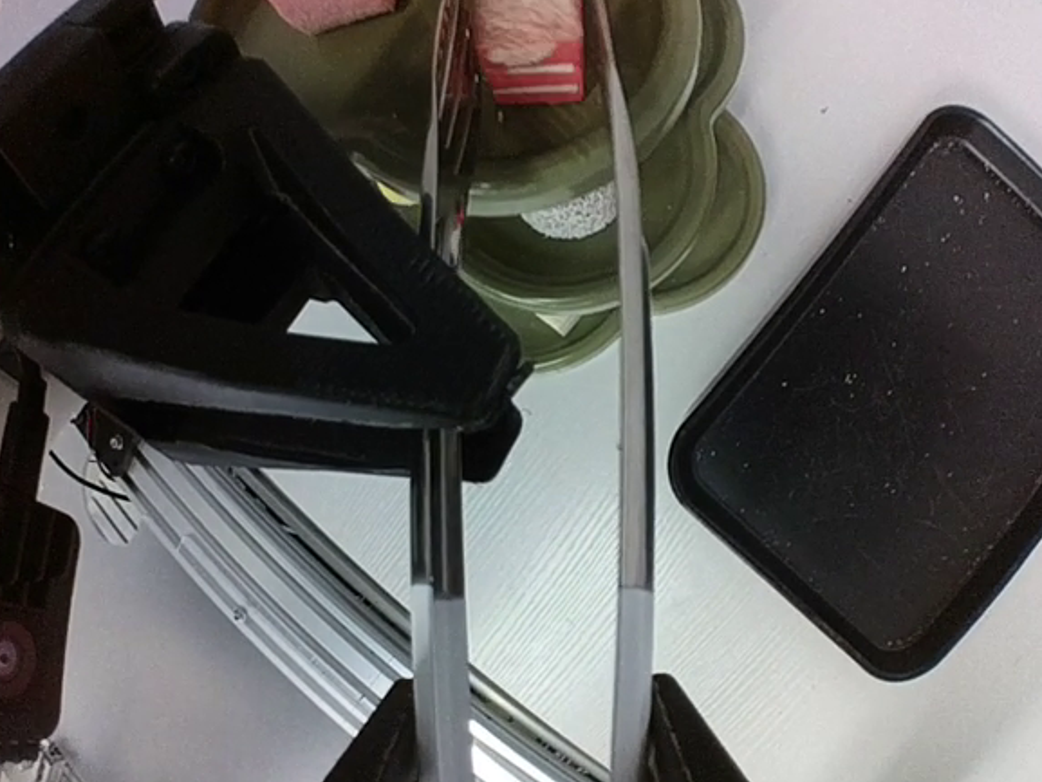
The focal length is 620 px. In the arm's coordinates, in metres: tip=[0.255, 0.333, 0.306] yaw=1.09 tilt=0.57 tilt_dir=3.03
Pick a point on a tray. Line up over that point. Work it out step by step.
Tray: pixel (921, 407)
Where the gripper would land: (643, 502)
Gap right in the image: about 0.189 m
Gap up in the image: about 0.056 m
Image right, in the arm's axes = (cos(yaw), sin(yaw)) = (cos(1.09), sin(1.09)) = (0.462, 0.887)
Image up, in the arm's axes = (-sin(yaw), cos(yaw)) = (-0.887, 0.462)
Move = gap right * image right + gap up * image up = 0.189 * (0.462, 0.887) + 0.056 * (-0.887, 0.462) = (0.038, 0.194) m
Goal = tip + move = (0.255, 0.333) + (0.038, 0.194) = (0.293, 0.527) m
Distance to move = sqrt(0.038^2 + 0.194^2) = 0.198 m
Lined up before moving (within 0.02 m)? 0.198 >= 0.02, so no
